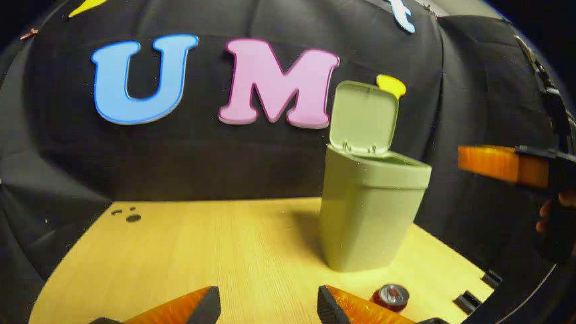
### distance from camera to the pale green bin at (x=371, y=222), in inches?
From the viewpoint of this photo, the pale green bin at (x=371, y=222) is 15.3 in away.

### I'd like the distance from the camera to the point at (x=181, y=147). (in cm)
In camera coordinates, the point at (x=181, y=147) has a depth of 58.5 cm.

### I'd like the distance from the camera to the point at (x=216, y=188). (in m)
Relative to the camera, the point at (x=216, y=188) sits at a depth of 0.688 m.

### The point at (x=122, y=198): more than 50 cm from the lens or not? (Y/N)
Y.

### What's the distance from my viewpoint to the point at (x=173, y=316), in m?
The point at (x=173, y=316) sits 0.072 m from the camera.

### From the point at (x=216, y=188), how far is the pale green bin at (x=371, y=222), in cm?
The actual distance between the point at (x=216, y=188) and the pale green bin at (x=371, y=222) is close to 51.1 cm.

